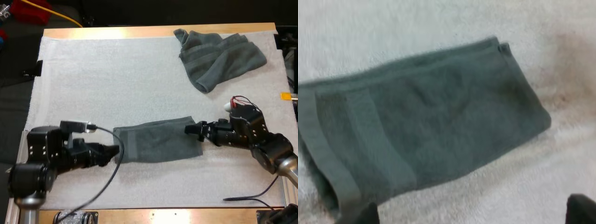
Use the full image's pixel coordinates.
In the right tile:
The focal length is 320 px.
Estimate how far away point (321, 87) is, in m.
0.317
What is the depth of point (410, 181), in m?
0.338
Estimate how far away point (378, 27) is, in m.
0.365
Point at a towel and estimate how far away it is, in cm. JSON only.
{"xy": [421, 127], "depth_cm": 36.0}
